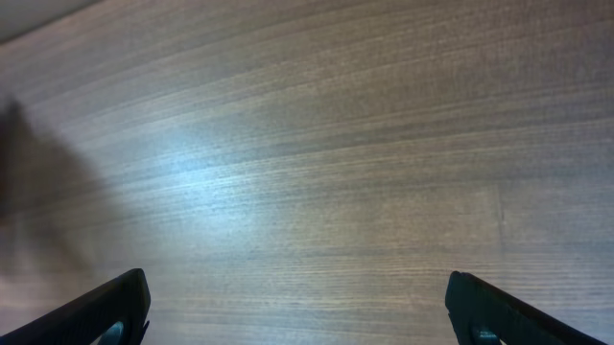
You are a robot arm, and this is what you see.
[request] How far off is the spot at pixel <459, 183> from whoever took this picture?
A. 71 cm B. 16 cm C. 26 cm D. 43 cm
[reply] C
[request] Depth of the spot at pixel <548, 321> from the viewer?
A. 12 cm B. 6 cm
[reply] B
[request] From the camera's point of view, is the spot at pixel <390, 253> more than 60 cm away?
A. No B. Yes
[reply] A
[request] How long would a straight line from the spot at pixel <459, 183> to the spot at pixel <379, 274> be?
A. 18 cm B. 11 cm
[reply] B
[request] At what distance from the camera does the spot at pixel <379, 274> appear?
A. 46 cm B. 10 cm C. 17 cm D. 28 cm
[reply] D
